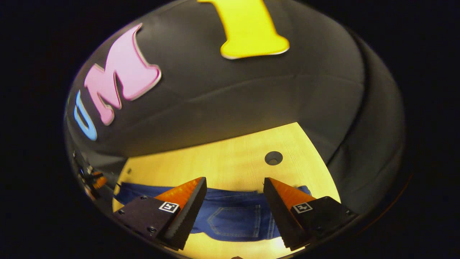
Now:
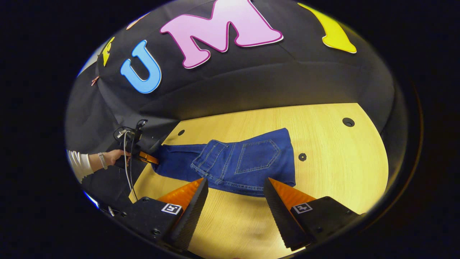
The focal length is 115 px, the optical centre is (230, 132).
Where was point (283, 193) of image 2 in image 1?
on the gripper
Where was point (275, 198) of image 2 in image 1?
on the gripper
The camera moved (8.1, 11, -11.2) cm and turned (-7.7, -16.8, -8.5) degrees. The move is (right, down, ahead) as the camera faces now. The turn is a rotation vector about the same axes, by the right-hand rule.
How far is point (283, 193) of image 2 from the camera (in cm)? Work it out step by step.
In image 1: it moves with the camera, so can't triangulate
Depth ≈ 9.6 cm
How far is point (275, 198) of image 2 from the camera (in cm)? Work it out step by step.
In image 1: it moves with the camera, so can't triangulate
Depth ≈ 9.2 cm
